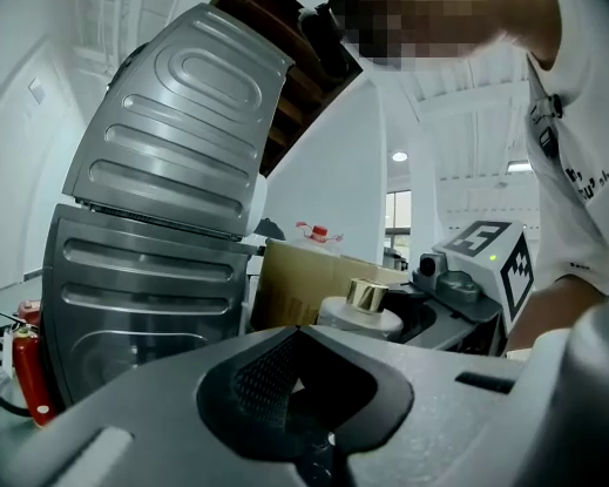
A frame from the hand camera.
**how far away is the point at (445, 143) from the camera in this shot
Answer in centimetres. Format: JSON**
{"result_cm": 189.4}

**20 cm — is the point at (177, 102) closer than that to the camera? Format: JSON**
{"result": false}

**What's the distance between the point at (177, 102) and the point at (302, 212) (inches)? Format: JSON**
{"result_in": 51.2}

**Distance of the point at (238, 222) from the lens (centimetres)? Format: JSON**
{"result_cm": 48.0}

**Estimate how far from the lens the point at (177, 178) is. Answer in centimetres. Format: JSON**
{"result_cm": 35.7}

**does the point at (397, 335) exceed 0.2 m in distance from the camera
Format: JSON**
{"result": false}

